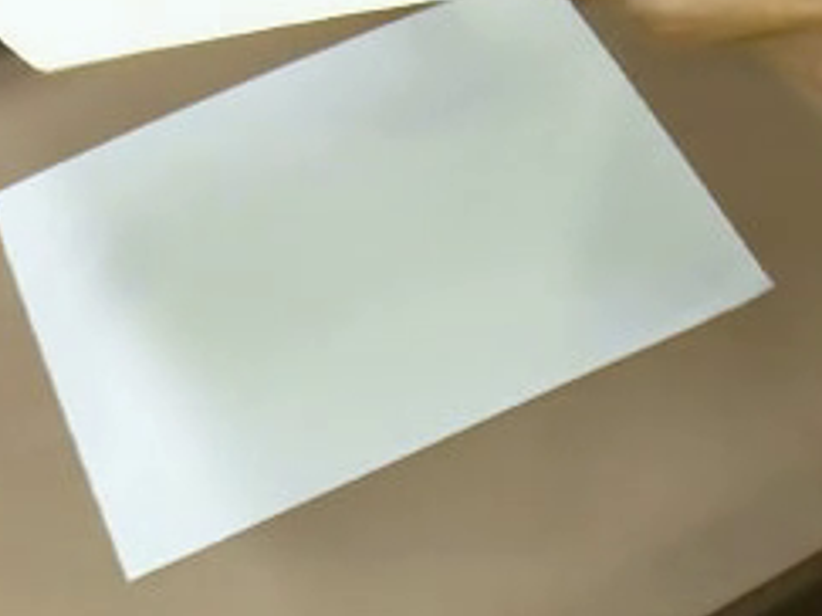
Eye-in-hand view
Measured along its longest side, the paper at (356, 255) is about 29.3 cm.
